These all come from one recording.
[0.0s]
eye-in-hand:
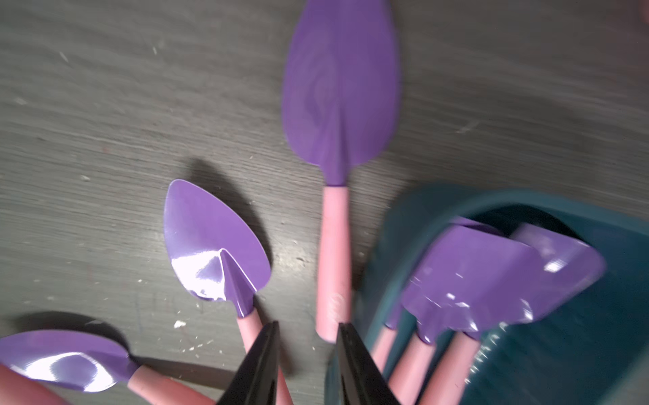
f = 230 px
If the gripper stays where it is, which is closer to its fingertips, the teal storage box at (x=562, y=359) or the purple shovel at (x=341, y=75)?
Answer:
the purple shovel
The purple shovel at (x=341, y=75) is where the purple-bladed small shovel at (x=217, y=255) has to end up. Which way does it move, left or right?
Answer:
right
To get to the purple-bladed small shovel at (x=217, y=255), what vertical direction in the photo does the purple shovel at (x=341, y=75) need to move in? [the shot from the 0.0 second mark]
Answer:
down
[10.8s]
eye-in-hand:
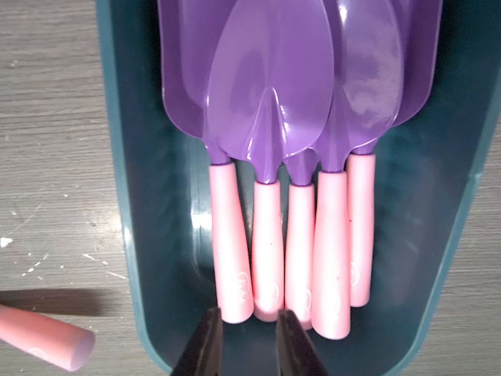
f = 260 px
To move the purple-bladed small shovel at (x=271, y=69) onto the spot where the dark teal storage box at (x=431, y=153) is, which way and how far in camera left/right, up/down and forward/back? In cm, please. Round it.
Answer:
9 centimetres right / 4 centimetres down / 2 centimetres forward
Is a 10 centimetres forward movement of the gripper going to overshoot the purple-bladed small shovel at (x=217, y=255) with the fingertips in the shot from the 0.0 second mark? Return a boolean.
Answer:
true
